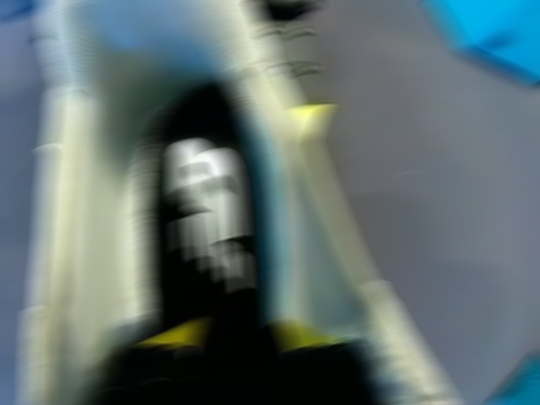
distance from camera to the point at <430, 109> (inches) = 7.0
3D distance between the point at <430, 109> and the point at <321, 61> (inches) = 3.8
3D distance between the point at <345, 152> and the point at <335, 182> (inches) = 0.8
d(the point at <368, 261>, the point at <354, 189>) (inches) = 1.8
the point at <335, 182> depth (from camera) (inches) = 6.1
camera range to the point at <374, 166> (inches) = 6.3
